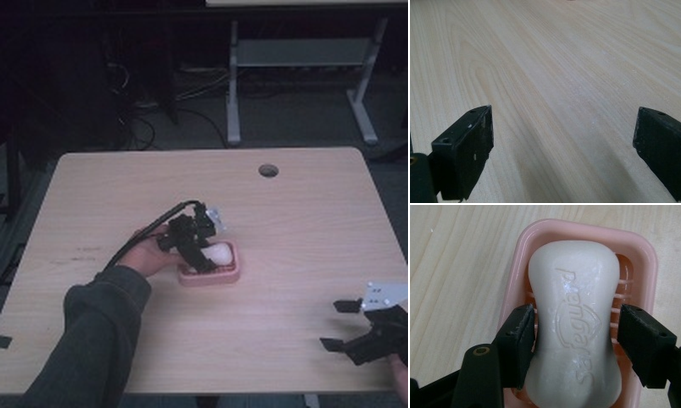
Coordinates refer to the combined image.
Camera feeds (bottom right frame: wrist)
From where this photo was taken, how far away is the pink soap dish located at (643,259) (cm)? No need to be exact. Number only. 10
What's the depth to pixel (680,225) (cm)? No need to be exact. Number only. 13
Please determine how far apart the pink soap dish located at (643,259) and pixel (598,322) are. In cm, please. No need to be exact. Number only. 5
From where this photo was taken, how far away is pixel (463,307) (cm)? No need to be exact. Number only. 14
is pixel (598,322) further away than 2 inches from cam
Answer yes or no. yes
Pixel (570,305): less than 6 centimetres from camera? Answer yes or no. no
